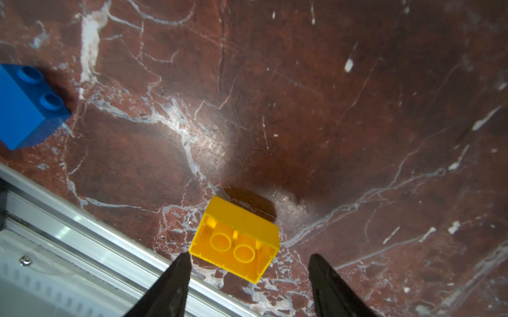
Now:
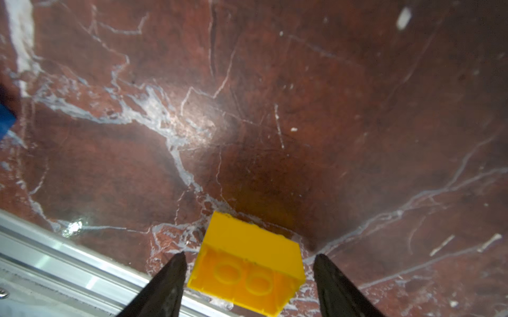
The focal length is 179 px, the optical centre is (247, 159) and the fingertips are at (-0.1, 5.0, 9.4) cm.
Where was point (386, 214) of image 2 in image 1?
[346, 206]
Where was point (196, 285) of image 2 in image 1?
[195, 251]
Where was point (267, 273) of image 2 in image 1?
[251, 243]
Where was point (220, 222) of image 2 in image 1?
[217, 202]
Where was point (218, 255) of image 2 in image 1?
[214, 226]
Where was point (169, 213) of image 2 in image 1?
[178, 196]
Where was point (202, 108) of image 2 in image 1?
[210, 115]
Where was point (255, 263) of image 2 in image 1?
[242, 233]
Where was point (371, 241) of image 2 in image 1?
[336, 228]
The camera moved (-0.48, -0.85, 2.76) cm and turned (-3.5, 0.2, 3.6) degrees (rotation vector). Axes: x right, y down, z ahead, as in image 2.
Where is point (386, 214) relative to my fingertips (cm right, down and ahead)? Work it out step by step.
In image 1: (346, 206)
Lens distortion: small
Corrected for the turn = (346, 206) rotated by (3.5, -0.2, -3.6) degrees = (346, 188)
Parallax in x = 346 - 386 = -40 px
Pixels from centre = 346 - 247 = 99 px
Depth = (focal length · move right - pixels from centre · move ahead) / parallax = (179 · (-0.48) - 99 · 2.76) / (-40) = (-85.92 - 273.24) / (-40) = -359.16 / (-40) = 9.0 cm
Right of the camera ≈ 7.0 cm
Down from the camera ≈ 2.6 cm
Offset = (right, down, depth) - fingertips = (7.0, 2.6, 9.0) - (-0.1, 5.0, 9.4) = (7.1, -2.4, -0.4) cm
Would the fingertips close on that exact spot? no
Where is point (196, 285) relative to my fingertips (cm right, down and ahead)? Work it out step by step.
In image 1: (195, 251)
Lens distortion: small
Corrected for the turn = (195, 251) rotated by (3.5, -0.2, -3.6) degrees = (201, 241)
Parallax in y = 241 - 285 = -44 px
Pixels from centre = 241 - 159 = 82 px
Depth = (focal length · move down - pixels from centre · move ahead) / parallax = (179 · (-0.85) - 82 · 2.76) / (-44) = (-152.15 - 226.32) / (-44) = -378.47 / (-44) = 8.6 cm
Right of the camera ≈ -2.5 cm
Down from the camera ≈ 5.7 cm
Offset = (right, down, depth) - fingertips = (-2.5, 5.7, 8.6) - (-0.1, 5.0, 9.4) = (-2.4, 0.7, -0.8) cm
Would the fingertips close on that exact spot? maybe
